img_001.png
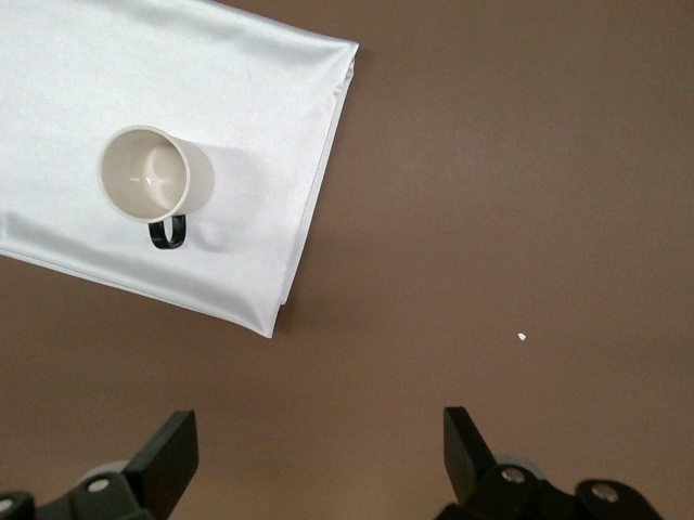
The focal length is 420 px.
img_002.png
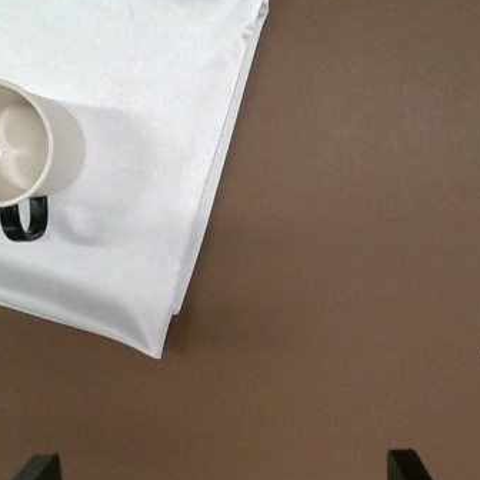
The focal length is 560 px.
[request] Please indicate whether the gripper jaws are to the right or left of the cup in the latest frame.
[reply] Right
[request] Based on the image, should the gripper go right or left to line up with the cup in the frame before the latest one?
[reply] Left
